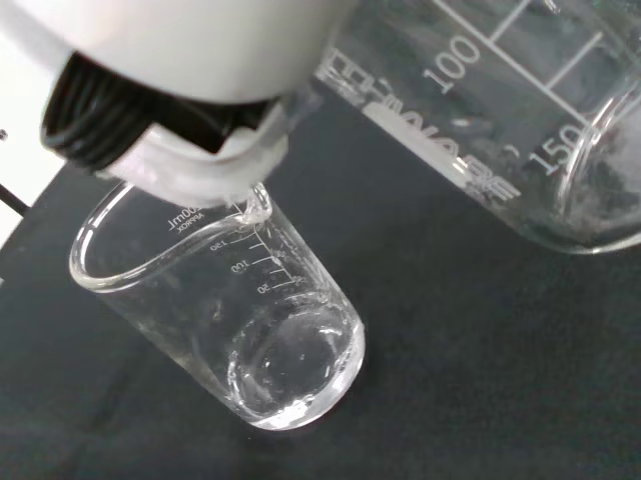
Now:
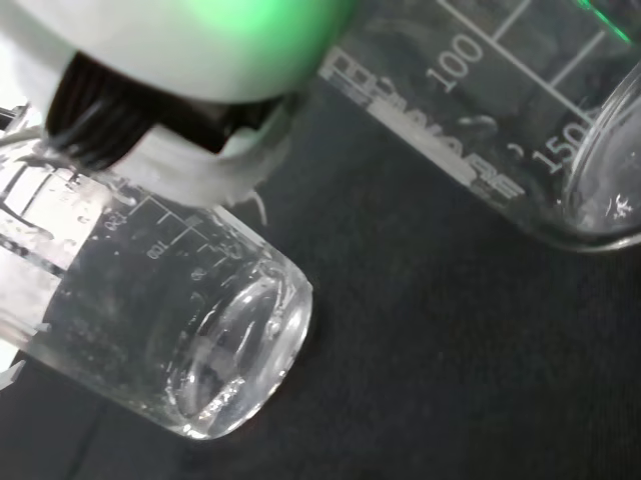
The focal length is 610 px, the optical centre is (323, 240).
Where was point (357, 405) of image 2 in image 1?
[411, 439]
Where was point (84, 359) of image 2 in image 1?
[215, 366]
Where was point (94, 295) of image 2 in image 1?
[238, 324]
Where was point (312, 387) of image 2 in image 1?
[369, 412]
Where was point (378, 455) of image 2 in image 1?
out of view
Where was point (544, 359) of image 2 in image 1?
[561, 448]
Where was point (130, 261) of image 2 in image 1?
[267, 302]
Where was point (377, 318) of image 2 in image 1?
[427, 374]
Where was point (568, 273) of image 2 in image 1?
[583, 391]
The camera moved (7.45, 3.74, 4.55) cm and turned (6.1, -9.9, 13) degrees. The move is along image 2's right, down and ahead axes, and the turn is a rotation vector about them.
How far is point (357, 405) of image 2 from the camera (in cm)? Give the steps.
Same point in image 1: (411, 439)
Lens distortion: small
With the camera's turn undone = (411, 439) rotated by (-6.1, 9.9, -13) degrees = (583, 485)
Parallax in x = 583 - 357 = 226 px
Pixels from centre = 583 - 323 = 260 px
Depth = (focal length * move right - pixels from centre * move ahead) / parallax = (610 * 7.45 - 260 * 4.55) / 226 = (4544.5 - 1183) / 226 = 3361.5 / 226 = 14.9 cm
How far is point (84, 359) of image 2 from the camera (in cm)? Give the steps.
Same point in image 1: (215, 366)
Lens distortion: small
With the camera's turn undone = (215, 366) rotated by (-6.1, 9.9, -13) degrees = (358, 443)
Parallax in x = 358 - 84 = 274 px
Pixels from centre = 358 - 323 = 35 px
Depth = (focal length * move right - pixels from centre * move ahead) / parallax = (610 * 7.45 - 35 * 4.55) / 274 = (4544.5 - 159.25) / 274 = 4385.25 / 274 = 16.0 cm
